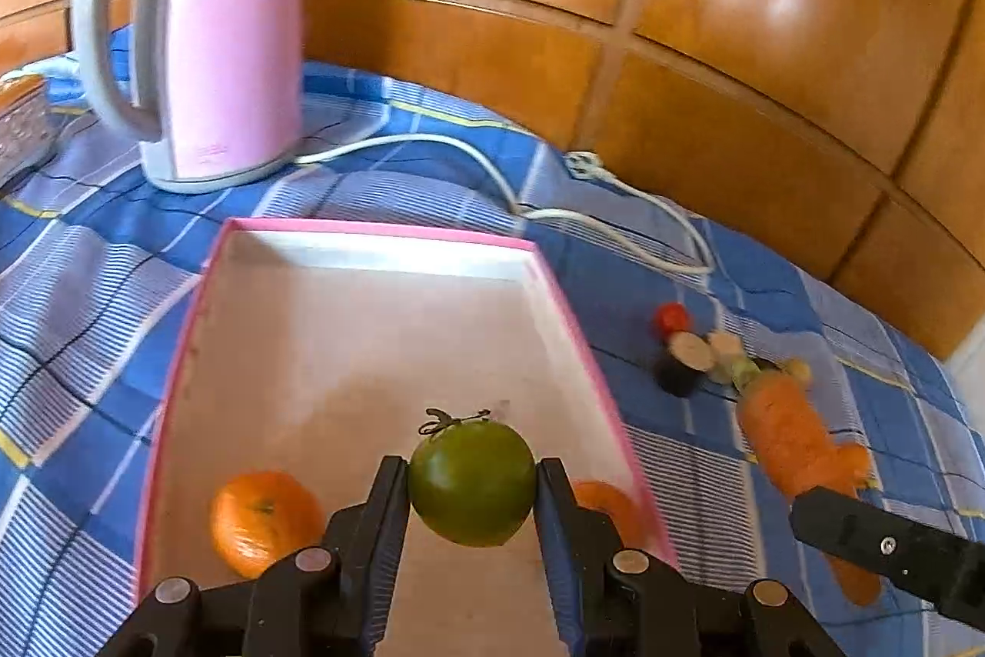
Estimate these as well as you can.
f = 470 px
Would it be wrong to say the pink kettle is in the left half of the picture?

No.

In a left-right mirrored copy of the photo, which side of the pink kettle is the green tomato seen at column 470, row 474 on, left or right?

Left.

